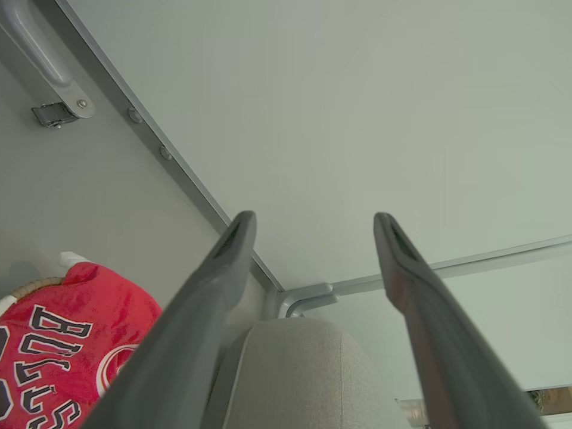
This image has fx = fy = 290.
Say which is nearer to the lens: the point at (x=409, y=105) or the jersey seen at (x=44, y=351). The jersey seen at (x=44, y=351) is closer to the camera.
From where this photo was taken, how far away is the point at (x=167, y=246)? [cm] Maybe 68.0 cm.
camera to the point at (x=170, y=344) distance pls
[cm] Its depth is about 6.4 cm.
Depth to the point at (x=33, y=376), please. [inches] I'd estimate 12.0 in.
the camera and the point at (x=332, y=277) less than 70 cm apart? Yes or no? No
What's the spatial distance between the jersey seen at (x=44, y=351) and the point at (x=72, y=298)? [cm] They're about 6.7 cm apart.
